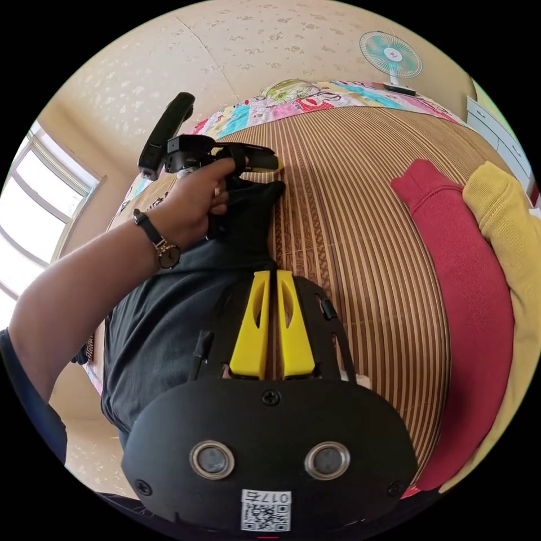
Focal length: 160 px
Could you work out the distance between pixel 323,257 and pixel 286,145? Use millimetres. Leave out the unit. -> 285
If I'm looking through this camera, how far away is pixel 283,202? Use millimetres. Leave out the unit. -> 214
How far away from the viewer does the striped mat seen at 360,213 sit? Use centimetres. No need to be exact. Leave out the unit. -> 16
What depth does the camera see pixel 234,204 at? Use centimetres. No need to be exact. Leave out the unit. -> 20
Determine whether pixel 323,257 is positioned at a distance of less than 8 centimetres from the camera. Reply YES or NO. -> NO
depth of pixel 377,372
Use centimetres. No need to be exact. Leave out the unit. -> 10
